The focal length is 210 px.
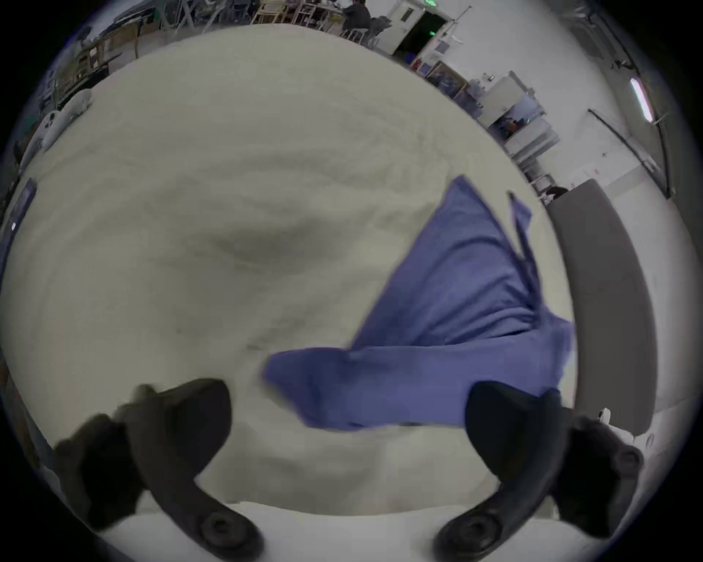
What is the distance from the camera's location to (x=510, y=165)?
77.3cm
